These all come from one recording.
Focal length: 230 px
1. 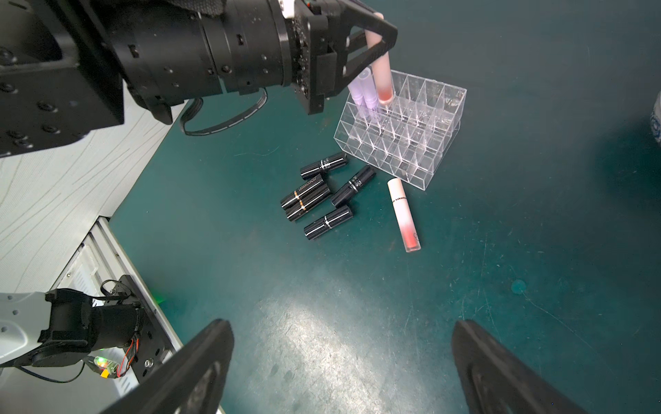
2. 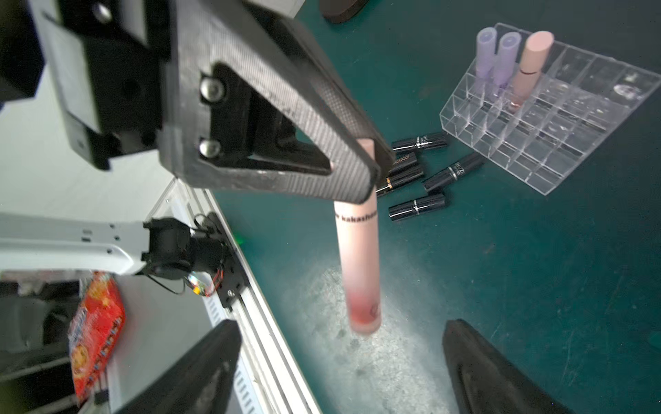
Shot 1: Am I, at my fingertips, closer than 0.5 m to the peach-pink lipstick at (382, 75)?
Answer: yes
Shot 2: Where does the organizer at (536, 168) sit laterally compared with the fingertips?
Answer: right by 0.229 m
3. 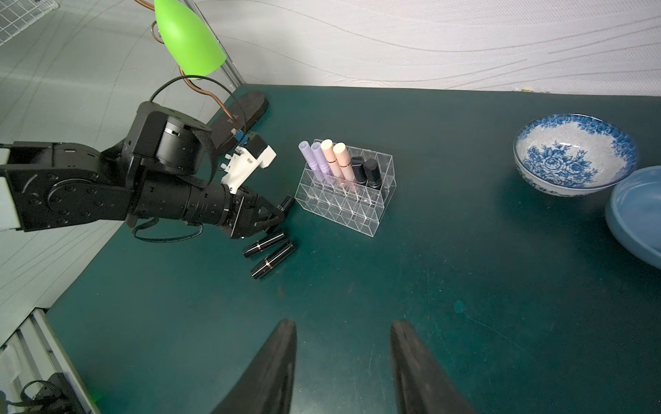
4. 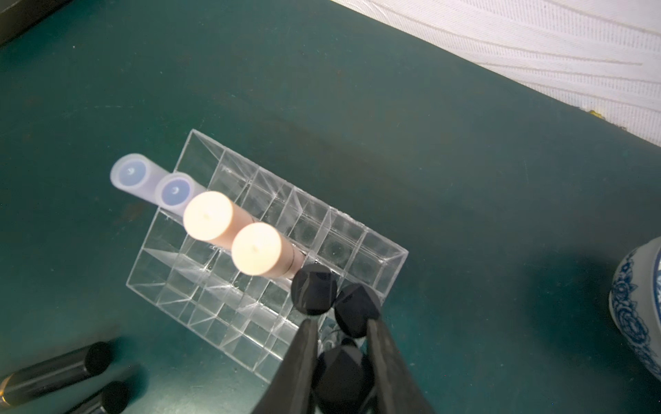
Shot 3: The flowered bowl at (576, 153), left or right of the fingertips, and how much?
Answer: right by 0.318 m
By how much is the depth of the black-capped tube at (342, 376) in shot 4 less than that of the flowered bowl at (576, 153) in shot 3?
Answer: 0.244 m
